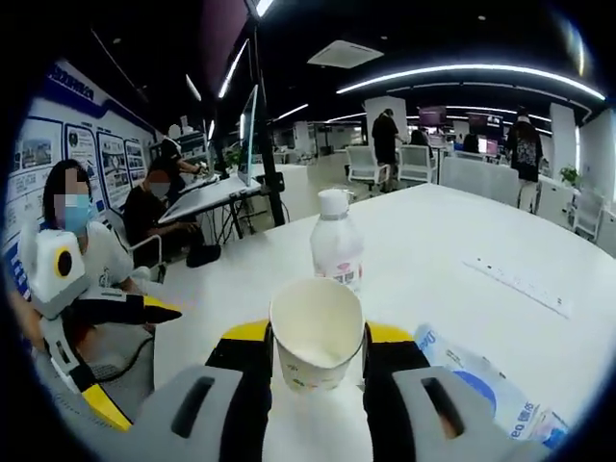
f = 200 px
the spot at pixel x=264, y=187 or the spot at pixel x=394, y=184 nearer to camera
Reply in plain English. The spot at pixel x=264, y=187 is nearer the lens.
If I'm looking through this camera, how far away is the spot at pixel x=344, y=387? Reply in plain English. 0.17 meters, roughly.
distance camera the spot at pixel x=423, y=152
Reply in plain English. About 2.29 meters.
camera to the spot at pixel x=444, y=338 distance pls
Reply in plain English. Depth: 0.18 meters.
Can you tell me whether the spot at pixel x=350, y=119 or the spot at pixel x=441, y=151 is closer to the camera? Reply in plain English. The spot at pixel x=441, y=151 is nearer.
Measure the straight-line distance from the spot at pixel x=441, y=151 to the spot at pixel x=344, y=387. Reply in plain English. Roughly 3.82 meters in a straight line.
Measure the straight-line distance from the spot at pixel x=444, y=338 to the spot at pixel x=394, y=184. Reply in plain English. 3.09 meters or so.
